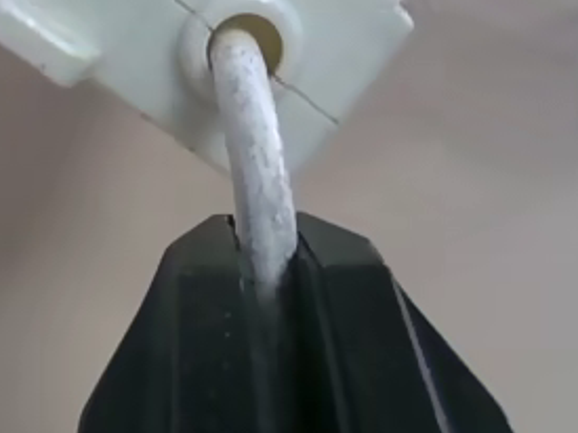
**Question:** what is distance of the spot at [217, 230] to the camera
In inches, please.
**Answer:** Somewhere near 3.3 in.

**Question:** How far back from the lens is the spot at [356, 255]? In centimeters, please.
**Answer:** It's about 7.9 cm away.

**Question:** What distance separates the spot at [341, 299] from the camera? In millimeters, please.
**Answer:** The camera is 73 mm from the spot at [341, 299].

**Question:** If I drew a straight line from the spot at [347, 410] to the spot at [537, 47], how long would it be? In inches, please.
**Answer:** Best guess: 12.9 in.

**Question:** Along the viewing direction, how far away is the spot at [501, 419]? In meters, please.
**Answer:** Approximately 0.068 m.

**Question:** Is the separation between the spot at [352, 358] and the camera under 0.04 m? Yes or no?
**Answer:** No

